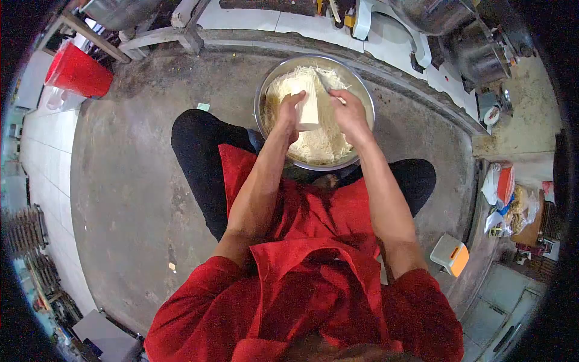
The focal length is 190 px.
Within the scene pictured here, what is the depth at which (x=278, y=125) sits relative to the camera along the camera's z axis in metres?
0.410

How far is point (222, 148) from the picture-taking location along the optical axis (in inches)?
15.87

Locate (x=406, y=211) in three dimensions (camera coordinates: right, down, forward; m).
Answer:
(0.253, 0.074, 0.322)

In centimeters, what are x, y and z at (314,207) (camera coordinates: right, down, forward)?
(7.9, 8.3, 48.8)

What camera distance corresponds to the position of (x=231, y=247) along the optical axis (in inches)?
11.61

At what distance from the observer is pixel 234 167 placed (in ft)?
1.339

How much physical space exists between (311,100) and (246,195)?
0.903ft

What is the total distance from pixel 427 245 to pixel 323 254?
1251mm

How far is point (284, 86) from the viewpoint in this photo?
0.538 meters

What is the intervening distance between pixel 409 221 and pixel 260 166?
342 mm

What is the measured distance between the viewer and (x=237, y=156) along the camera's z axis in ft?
1.409

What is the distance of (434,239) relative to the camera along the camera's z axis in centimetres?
93.4

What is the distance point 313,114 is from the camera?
0.428 meters

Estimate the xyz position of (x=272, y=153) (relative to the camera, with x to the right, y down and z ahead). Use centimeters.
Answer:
(-2.6, -5.1, 41.1)

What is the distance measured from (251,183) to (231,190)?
2.15 inches

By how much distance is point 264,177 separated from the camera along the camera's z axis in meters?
0.399
